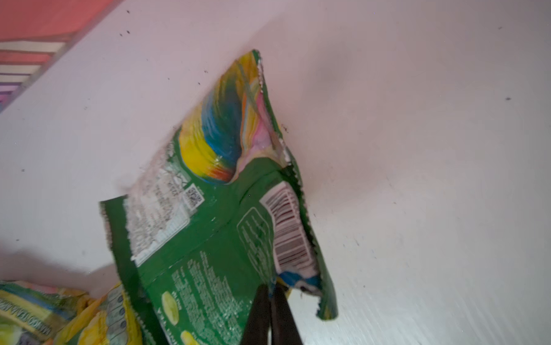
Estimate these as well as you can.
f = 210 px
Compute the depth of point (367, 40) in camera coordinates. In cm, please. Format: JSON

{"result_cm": 14.8}

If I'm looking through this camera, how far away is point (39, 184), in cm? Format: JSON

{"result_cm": 20.3}

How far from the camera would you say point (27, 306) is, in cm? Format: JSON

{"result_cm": 17.0}

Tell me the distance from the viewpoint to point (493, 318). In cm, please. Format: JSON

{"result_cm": 12.4}

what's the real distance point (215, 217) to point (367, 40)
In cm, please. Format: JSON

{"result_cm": 15.3}

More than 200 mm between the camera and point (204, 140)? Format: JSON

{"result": false}

